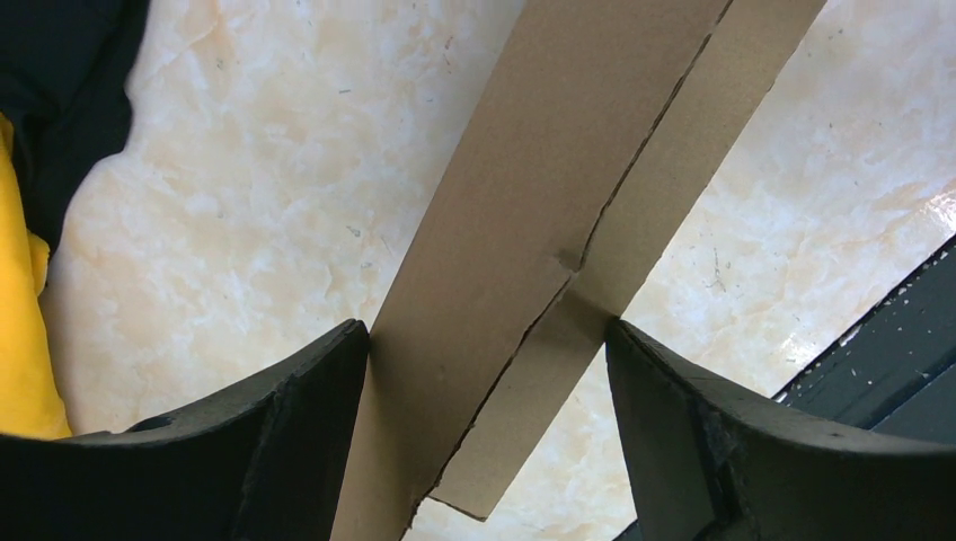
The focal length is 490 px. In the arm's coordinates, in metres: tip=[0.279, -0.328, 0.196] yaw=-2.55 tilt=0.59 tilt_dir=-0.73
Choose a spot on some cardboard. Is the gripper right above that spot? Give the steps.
Cardboard: pixel (563, 180)
Where the gripper would land: (485, 333)
Gap right in the image ≈ 0.021 m
Gap up in the image ≈ 0.051 m
Image right, in the arm's axes = (cos(yaw), sin(yaw)) = (cos(-2.55), sin(-2.55)) = (-0.830, -0.558)
Image up, in the arm's axes = (-sin(yaw), cos(yaw)) = (0.558, -0.830)
Move = gap right × image right + gap up × image up = 0.021 × (-0.830, -0.558) + 0.051 × (0.558, -0.830) = (0.011, -0.054) m
Goal = tip + move = (0.279, -0.328) + (0.011, -0.054) = (0.290, -0.382) m
Length of the move = √(0.011² + (-0.054)²) = 0.055 m
Lined up (within 0.02 m)? 0.055 ≥ 0.02, so no
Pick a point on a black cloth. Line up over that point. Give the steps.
Black cloth: pixel (71, 40)
Where the gripper would land: (485, 333)
Gap right in the image ≈ -0.286 m
Gap up in the image ≈ 0.112 m
Image right, in the arm's axes = (cos(yaw), sin(yaw)) = (cos(-2.55), sin(-2.55)) = (-0.830, -0.558)
Image up, in the arm's axes = (-sin(yaw), cos(yaw)) = (0.558, -0.830)
Move = gap right × image right + gap up × image up = -0.286 × (-0.830, -0.558) + 0.112 × (0.558, -0.830) = (0.300, 0.067) m
Goal = tip + move = (0.279, -0.328) + (0.300, 0.067) = (0.579, -0.261) m
Length of the move = √(0.300² + 0.067²) = 0.307 m
Lined up before moving (within 0.02 m)? 0.307 ≥ 0.02, so no
